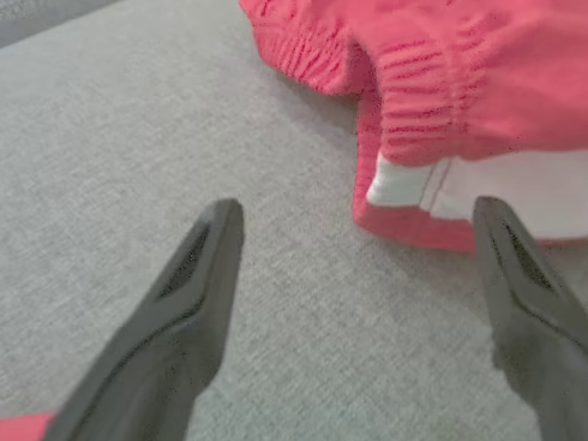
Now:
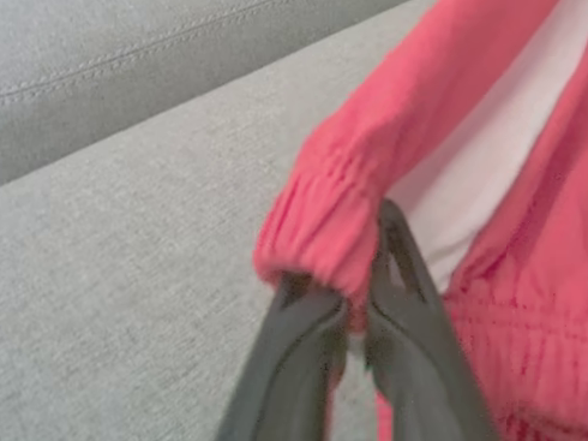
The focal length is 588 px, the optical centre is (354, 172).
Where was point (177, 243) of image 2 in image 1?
[21, 89]
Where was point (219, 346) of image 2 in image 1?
[37, 141]
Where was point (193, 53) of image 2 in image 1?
out of view
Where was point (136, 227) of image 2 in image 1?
out of view
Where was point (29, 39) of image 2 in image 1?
out of view
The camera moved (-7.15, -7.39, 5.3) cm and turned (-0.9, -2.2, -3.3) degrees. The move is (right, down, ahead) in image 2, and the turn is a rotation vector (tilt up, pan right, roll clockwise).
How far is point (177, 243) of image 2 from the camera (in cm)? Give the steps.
Same point in image 1: (21, 89)
Lens distortion: small
Without the rotation = (21, 89) rotated by (0.9, 2.2, 3.3) degrees = (55, 63)
Shift in y = 63 - 243 = -180 px
Pixels from centre = 63 - 172 = -109 px
Depth = (focal length · move down - pixels from centre · move ahead) / shift = (588 · (-7.39) - (-109) · 5.3) / (-180) = (-4345.32 - (-577.7)) / (-180) = -3767.62 / (-180) = 20.9 cm
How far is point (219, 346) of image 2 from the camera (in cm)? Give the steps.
Same point in image 1: (37, 141)
Lens distortion: small
Without the rotation = (37, 141) rotated by (0.9, 2.2, 3.3) degrees = (68, 115)
Shift in y = 115 - 346 = -231 px
Pixels from centre = 115 - 172 = -57 px
Depth = (focal length · move down - pixels from centre · move ahead) / shift = (588 · (-7.39) - (-57) · 5.3) / (-231) = (-4345.32 - (-302.1)) / (-231) = -4043.22 / (-231) = 17.5 cm
